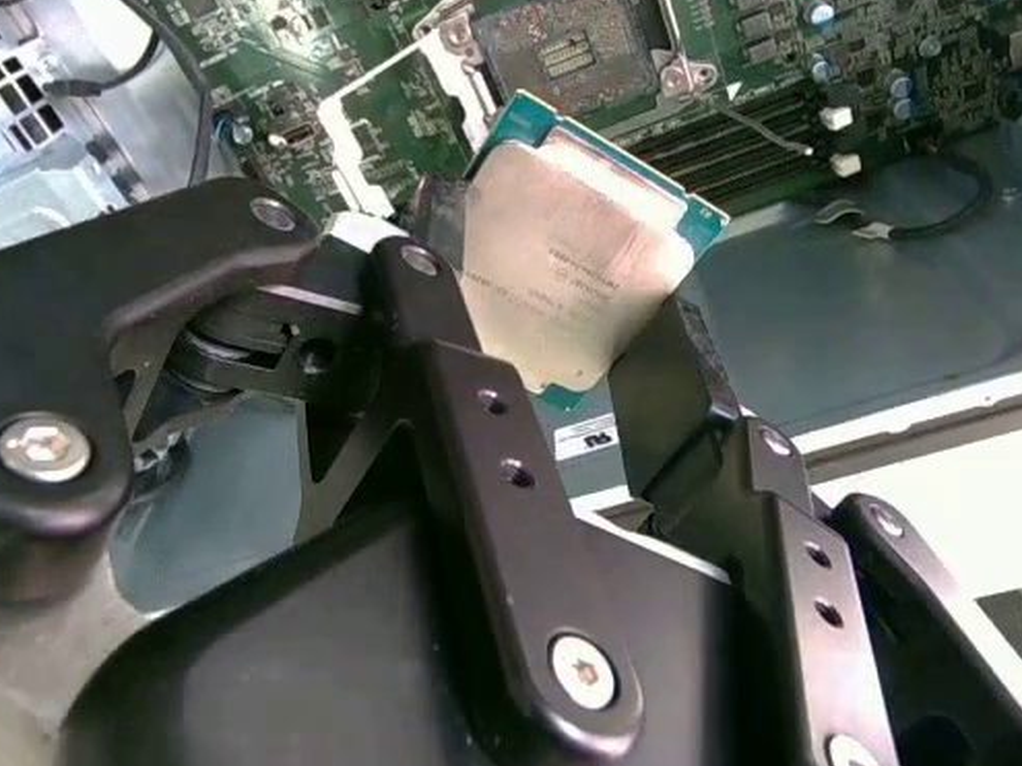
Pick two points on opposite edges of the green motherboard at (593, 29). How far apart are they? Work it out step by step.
True span ≈ 30.6 cm
Edges: (178, 29), (985, 29)
Span in the image = 985 − 178 = 807 px
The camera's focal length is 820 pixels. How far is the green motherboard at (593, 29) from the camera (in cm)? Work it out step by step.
Depth = focal length × true span / span in the image = 820 × 30.6 / 807 = 31.1 cm
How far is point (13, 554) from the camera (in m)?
0.057
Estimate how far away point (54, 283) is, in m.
0.076
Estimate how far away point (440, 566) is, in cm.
7.3
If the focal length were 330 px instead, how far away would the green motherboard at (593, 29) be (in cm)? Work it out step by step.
Depth = focal length × true span / span in the image = 330 × 30.6 / 807 = 12.5 cm
